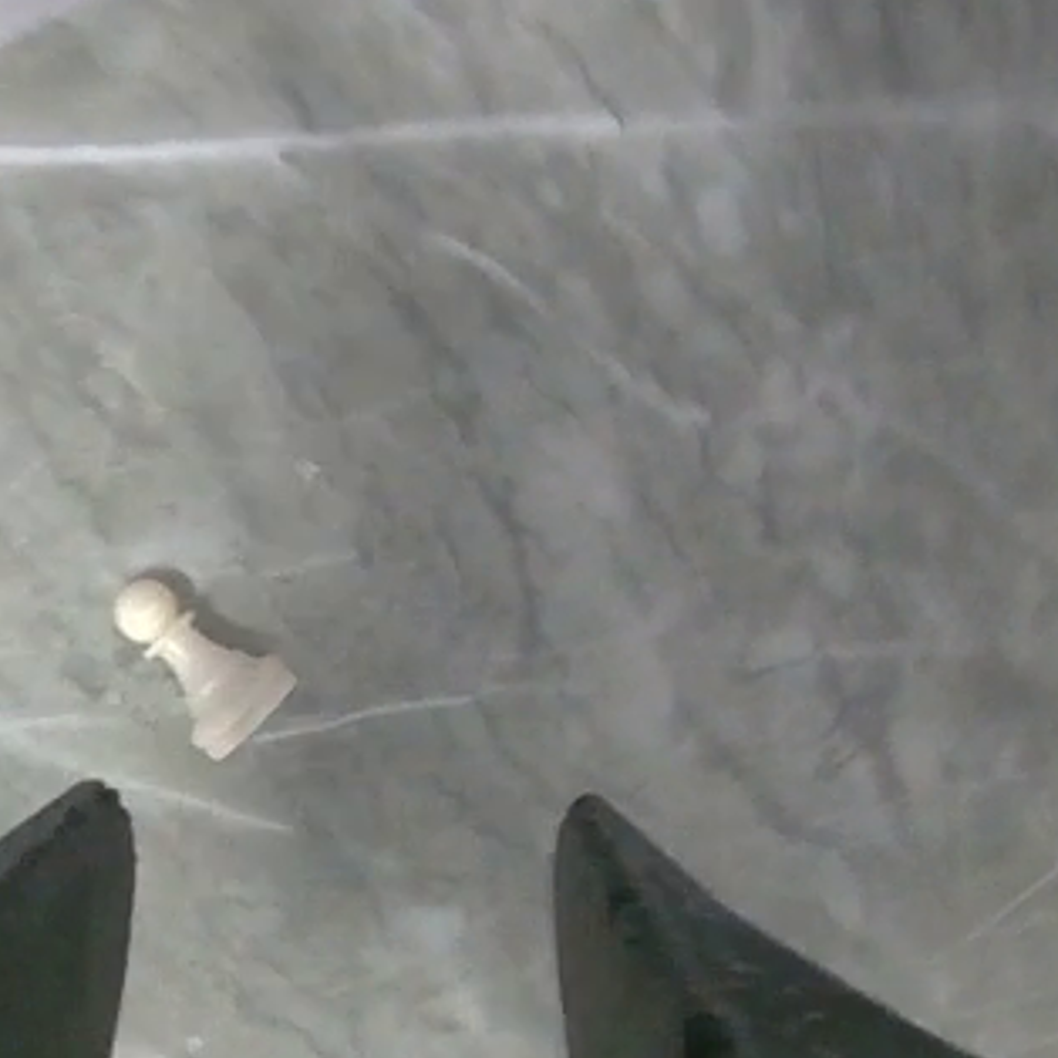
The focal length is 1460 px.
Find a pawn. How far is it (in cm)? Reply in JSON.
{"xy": [237, 685], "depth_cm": 19.4}
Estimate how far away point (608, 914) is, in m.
0.110
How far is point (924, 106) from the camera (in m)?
0.193
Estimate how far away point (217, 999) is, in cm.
21.1
